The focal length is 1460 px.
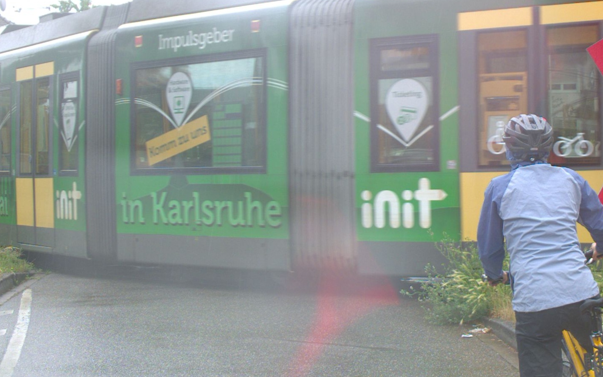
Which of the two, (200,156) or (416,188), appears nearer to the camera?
(416,188)

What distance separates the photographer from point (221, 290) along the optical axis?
51.2ft

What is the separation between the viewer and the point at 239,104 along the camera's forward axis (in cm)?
1527

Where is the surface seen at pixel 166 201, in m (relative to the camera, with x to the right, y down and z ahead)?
(-1.49, 0.14, 16.11)

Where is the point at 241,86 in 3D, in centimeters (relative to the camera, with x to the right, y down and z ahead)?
(-63, -105, 1510)

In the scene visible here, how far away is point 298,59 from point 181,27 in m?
1.91

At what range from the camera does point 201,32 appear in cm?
1568

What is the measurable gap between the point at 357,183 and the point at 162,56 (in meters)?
3.30

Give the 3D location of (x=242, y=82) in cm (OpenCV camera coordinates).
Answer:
(-61, -110, 1516)

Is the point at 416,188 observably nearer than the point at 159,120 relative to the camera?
Yes

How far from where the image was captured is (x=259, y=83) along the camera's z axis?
1502 centimetres

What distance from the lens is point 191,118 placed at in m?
15.9

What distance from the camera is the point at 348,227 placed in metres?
14.3

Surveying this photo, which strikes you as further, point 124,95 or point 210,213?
point 124,95

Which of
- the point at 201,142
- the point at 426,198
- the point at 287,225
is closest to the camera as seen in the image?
the point at 426,198

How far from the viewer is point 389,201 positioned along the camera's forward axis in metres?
13.9

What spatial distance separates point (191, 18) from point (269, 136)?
190cm

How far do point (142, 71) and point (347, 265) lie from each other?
367 cm

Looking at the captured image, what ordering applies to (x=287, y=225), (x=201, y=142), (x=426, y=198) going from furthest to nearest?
(x=201, y=142), (x=287, y=225), (x=426, y=198)

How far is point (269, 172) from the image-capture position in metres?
14.7

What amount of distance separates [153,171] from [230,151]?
1.21 meters

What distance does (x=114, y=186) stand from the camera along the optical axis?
1702cm

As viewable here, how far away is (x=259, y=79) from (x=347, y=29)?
4.04 feet
